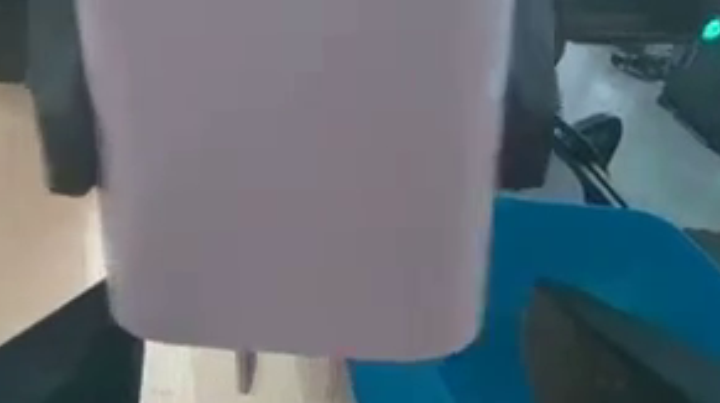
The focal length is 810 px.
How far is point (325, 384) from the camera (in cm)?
35.4
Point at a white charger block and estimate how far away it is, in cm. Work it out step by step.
Pixel: (295, 23)
Edges: (100, 131), (498, 131)
Size in pixels = 498 - 100 = 398 px
True size ≈ 3.9 cm
Distance from the camera = focal length * true size / size in pixels = 810 * 3.9 / 398 = 7.9 cm
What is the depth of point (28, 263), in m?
0.38
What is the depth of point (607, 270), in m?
0.43
